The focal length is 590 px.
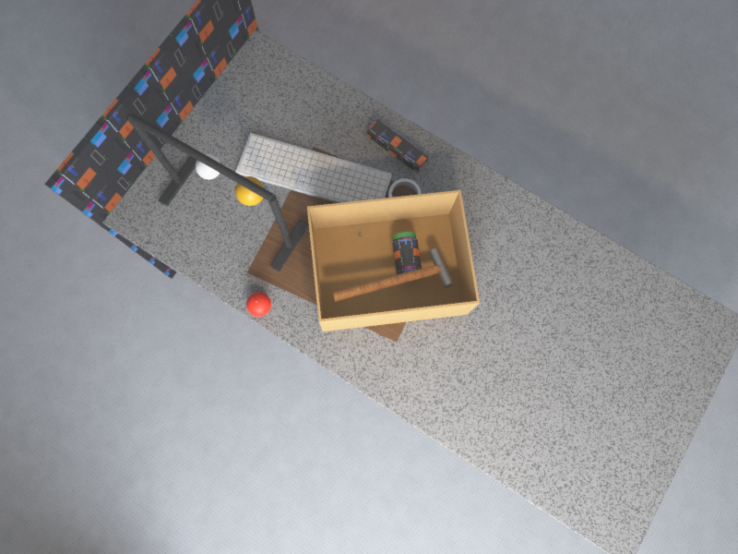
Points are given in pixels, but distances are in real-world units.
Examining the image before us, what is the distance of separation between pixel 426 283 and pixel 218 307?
99.1 centimetres

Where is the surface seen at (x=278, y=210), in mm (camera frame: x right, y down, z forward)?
(-209, -152, 1348)

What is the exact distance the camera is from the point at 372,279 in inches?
64.25

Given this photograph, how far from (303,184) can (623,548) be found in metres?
1.281

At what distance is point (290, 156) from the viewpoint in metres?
1.696

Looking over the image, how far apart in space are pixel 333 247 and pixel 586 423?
830mm

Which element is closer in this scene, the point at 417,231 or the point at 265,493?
the point at 417,231

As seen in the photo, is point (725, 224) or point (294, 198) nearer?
point (294, 198)

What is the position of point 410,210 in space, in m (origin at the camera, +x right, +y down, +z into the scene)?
(0.116, -0.182, 1.615)

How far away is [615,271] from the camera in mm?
1657

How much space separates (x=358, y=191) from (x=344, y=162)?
97mm

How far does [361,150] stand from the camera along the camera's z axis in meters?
1.725

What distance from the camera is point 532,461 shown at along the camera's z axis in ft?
5.028

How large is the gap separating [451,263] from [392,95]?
113.9cm

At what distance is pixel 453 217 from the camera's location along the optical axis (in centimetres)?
162.3

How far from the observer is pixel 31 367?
220.8 cm

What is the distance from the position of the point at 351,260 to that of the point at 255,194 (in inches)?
16.09

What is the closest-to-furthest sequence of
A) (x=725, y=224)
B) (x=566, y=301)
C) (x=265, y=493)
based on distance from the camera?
(x=566, y=301) → (x=265, y=493) → (x=725, y=224)

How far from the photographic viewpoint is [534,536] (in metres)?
2.110

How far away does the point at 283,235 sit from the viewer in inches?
60.21

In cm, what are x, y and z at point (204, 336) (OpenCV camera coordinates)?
(-63.2, 22.8, 224.9)

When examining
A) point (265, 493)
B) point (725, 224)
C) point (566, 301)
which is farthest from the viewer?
point (725, 224)

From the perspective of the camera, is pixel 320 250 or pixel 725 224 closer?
pixel 320 250
